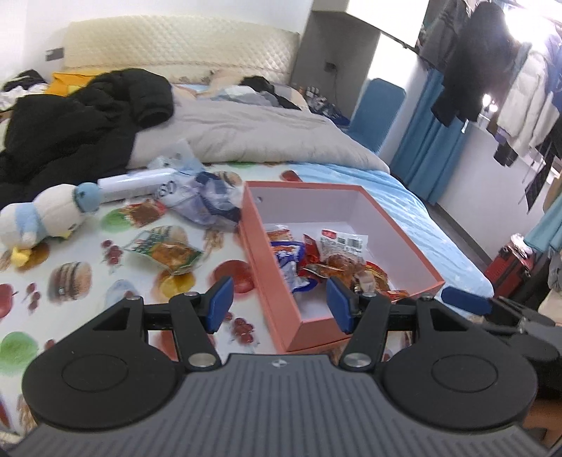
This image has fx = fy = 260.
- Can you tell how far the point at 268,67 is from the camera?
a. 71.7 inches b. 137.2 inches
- a
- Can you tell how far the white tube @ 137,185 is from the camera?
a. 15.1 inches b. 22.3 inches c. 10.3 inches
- b
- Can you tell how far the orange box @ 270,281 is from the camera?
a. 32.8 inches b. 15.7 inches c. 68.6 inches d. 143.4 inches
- b
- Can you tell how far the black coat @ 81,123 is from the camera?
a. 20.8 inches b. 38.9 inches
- a
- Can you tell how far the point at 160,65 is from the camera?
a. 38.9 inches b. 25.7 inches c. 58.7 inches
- c
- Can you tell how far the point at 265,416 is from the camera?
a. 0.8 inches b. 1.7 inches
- b
